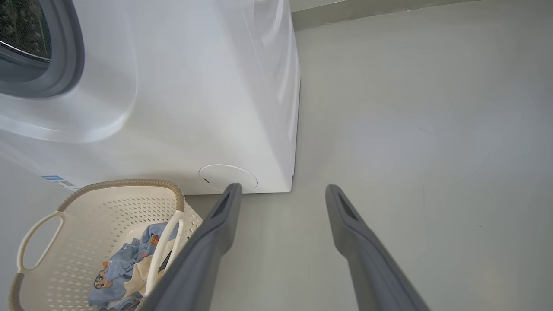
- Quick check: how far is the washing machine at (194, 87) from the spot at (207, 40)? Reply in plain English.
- Best guess: 5.5 cm.
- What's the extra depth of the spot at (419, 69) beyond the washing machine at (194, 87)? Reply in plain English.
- 31.0 cm farther.
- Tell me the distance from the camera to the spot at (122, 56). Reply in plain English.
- Depth: 21.0 cm.
